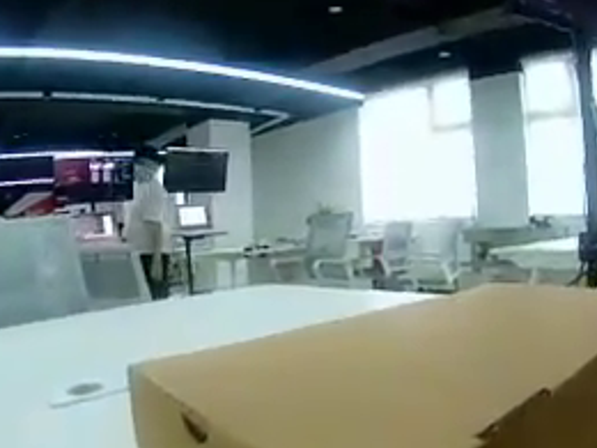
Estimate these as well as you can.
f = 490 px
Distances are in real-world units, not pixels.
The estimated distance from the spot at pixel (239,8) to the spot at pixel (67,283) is 3.15 m.
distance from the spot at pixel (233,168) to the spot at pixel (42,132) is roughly 2.56 m
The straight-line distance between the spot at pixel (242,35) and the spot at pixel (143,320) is 3.84 m.
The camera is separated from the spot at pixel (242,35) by 4.18 m.
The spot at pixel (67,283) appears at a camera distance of 1.13 m.
